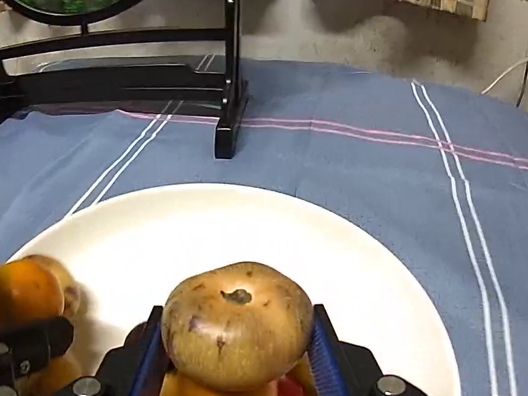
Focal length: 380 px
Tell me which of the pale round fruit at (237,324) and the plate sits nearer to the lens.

The pale round fruit

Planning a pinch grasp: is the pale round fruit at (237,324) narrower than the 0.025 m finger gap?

No

